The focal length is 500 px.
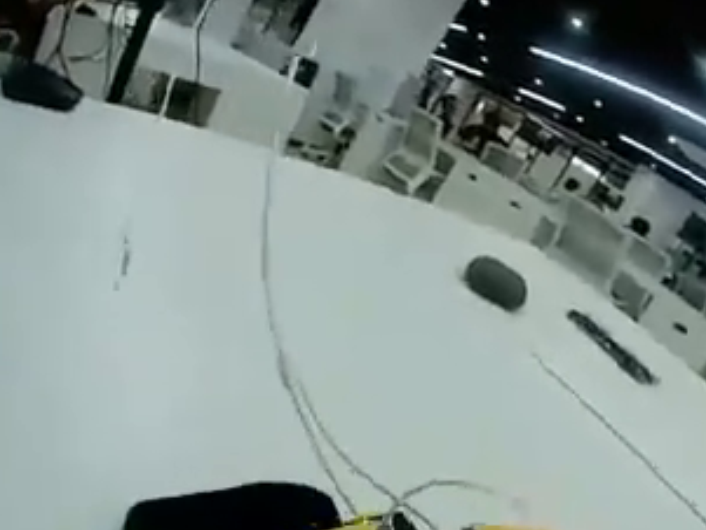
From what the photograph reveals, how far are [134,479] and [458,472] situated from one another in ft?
0.486

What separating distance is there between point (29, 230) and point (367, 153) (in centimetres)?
357.9

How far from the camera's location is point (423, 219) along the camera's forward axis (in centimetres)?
73.1

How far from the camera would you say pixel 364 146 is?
373.1cm

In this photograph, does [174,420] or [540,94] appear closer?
[174,420]

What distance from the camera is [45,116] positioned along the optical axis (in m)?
0.405

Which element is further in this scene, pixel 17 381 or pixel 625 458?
pixel 625 458

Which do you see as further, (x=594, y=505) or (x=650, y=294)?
(x=650, y=294)

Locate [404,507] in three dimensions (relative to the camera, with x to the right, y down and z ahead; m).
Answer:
(0.019, 0.096, 0.181)

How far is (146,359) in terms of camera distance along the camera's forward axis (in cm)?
19.4

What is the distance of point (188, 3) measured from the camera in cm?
514.1

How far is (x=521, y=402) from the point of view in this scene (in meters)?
0.318

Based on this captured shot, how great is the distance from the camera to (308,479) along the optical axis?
175 mm

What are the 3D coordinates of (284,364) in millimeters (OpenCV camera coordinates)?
(-34, 48, 238)

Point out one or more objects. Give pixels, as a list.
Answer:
- thin white earphone cord (287, 369)

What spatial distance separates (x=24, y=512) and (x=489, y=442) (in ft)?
0.748

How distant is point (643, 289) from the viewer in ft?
6.793

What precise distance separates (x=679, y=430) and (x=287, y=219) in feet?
1.476
